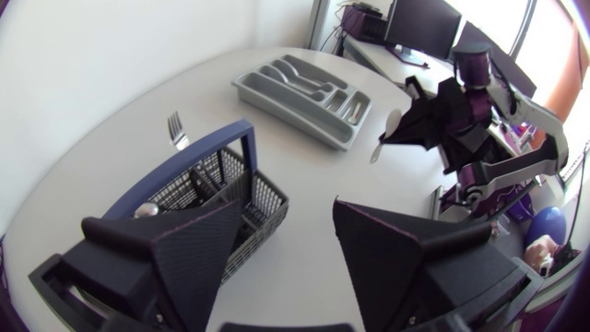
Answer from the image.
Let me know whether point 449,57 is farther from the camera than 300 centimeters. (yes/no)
No
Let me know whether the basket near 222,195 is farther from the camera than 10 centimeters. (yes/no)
Yes
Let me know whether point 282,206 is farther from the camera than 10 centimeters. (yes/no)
Yes
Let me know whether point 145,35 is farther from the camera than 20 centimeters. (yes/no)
Yes
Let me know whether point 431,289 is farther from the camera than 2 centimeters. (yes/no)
Yes
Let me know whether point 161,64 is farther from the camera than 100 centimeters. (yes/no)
No
